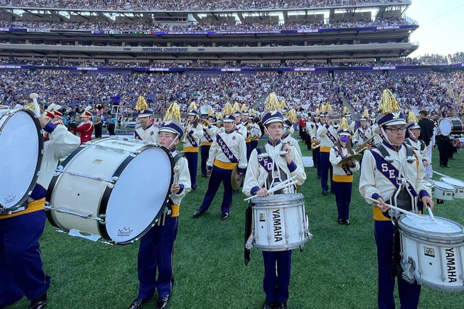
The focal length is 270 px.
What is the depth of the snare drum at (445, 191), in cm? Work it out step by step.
Endpoints: (433, 190), (455, 190)
True size ≈ 31.5 cm
Apparent size = 455 - 433 = 22 px
Depth = focal length × true size / apparent size = 270 × 31.5 / 22 = 386.6 cm
